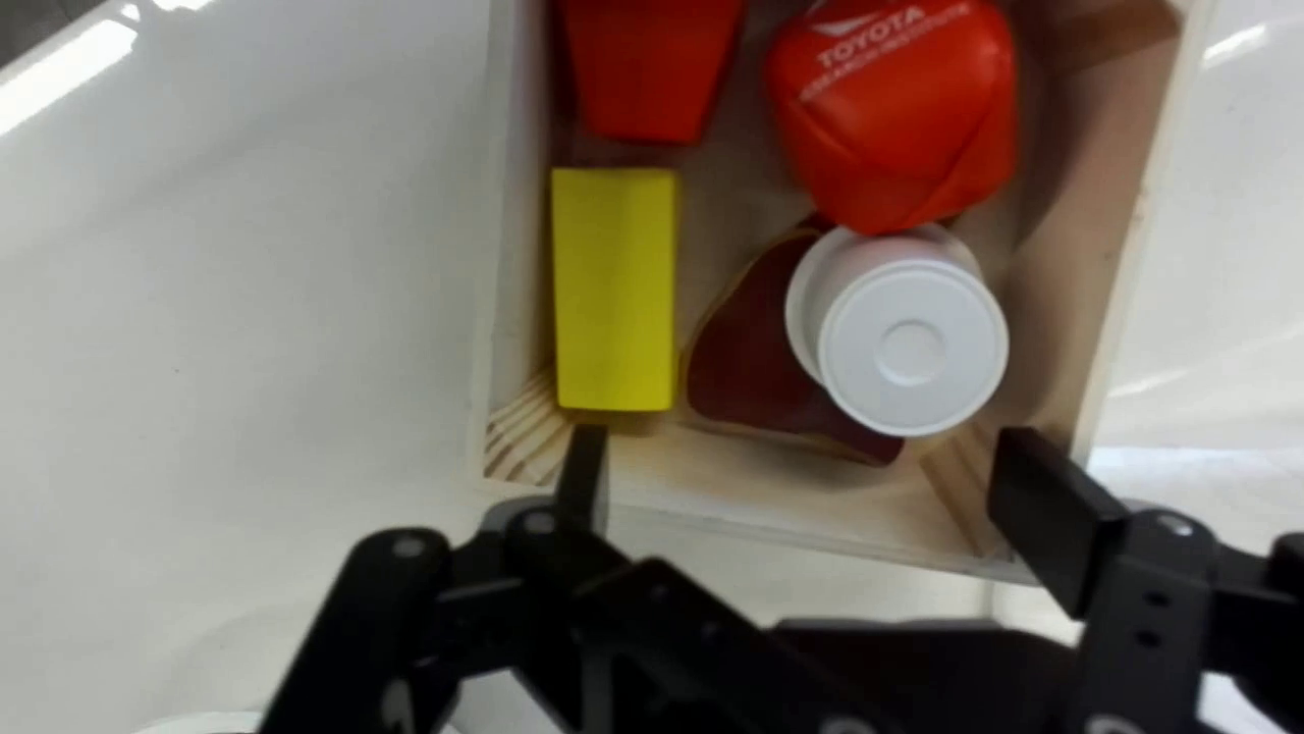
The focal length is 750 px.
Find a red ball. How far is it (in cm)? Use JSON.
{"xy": [898, 120], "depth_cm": 14.9}
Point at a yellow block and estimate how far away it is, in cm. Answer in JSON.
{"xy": [613, 291], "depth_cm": 17.8}
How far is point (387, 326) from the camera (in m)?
0.232
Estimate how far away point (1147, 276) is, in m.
0.204
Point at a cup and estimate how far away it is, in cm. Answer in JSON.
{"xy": [913, 351], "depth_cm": 15.0}
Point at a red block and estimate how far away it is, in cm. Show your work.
Location: (652, 67)
Edges: (569, 72), (725, 72)
Span in the image = 725 - 569 = 156 px
Physical span ≈ 3.4 cm
Distance from the camera = focal length × physical span / span in the image = 750 × 3.4 / 156 = 16.3 cm
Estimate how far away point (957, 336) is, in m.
0.148
